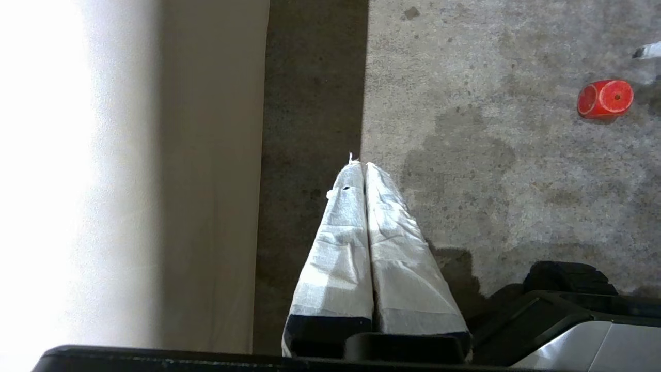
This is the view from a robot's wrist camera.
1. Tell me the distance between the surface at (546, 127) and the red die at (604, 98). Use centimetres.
8.1cm
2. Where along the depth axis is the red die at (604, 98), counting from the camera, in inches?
19.3in
